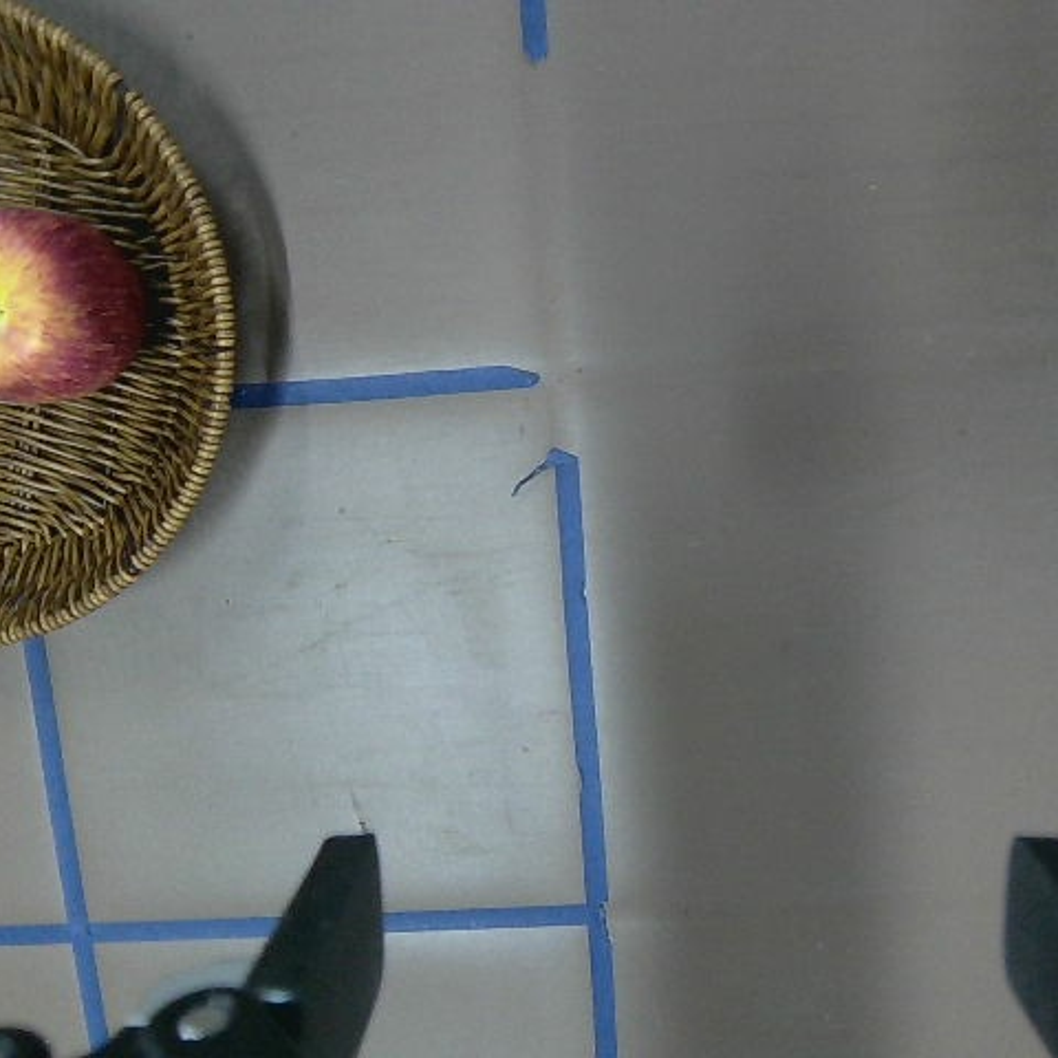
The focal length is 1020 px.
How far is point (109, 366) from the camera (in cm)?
38.3
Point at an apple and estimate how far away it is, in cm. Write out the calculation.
Position in the image: (31, 298)
Opposite edges: (34, 210), (34, 402)
Size in the image = 402 - 210 = 192 px
Actual size ≈ 6.9 cm
Depth = focal length · actual size / size in the image = 1020 · 6.9 / 192 = 36.7 cm
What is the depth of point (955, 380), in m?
0.405
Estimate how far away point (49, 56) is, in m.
0.369
